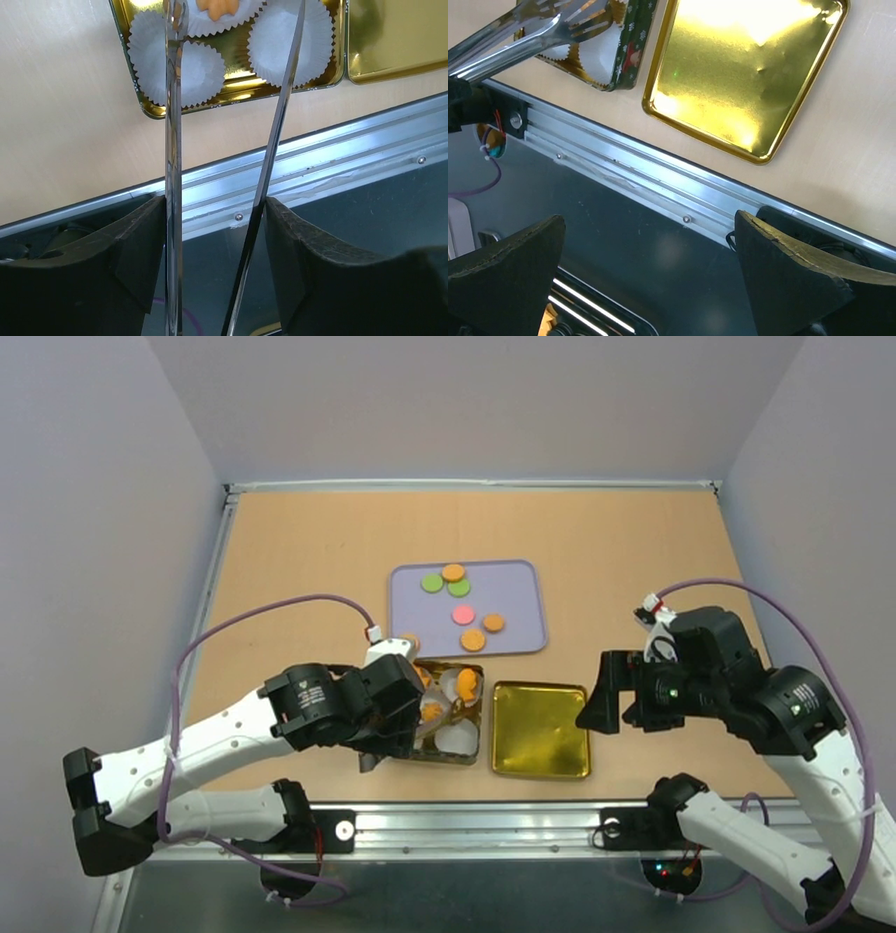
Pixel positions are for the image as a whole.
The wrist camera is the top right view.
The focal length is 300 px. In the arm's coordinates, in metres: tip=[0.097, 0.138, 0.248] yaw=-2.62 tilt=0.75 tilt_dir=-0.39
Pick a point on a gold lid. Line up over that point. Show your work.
Gold lid: pixel (747, 67)
Spot straight below the gripper: (753, 145)
Gap right in the image ≈ -0.012 m
Gap up in the image ≈ 0.083 m
Image right, in the arm's axes = (cos(yaw), sin(yaw)) = (cos(-2.62), sin(-2.62)) = (-0.867, -0.498)
Image up, in the arm's axes = (-sin(yaw), cos(yaw)) = (0.498, -0.867)
Move = gap right × image right + gap up × image up = -0.012 × (-0.867, -0.498) + 0.083 × (0.498, -0.867) = (0.052, -0.066) m
New position = tip + move = (0.097, 0.138) + (0.052, -0.066) = (0.149, 0.072) m
Length of the move = √(0.052² + (-0.066)²) = 0.084 m
Already lined up (within 0.02 m)? 0.084 ≥ 0.02, so no
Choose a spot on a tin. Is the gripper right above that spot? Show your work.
Tin: pixel (631, 45)
Spot straight below the gripper: (753, 145)
Gap right in the image ≈ -0.136 m
Gap up in the image ≈ 0.110 m
Image right, in the arm's axes = (cos(yaw), sin(yaw)) = (cos(-2.62), sin(-2.62)) = (-0.867, -0.498)
Image up, in the arm's axes = (-sin(yaw), cos(yaw)) = (0.498, -0.867)
Move = gap right × image right + gap up × image up = -0.136 × (-0.867, -0.498) + 0.110 × (0.498, -0.867) = (0.173, -0.028) m
New position = tip + move = (0.097, 0.138) + (0.173, -0.028) = (0.270, 0.110) m
Length of the move = √(0.173² + (-0.028)²) = 0.175 m
Lined up (within 0.02 m)? 0.175 ≥ 0.02, so no
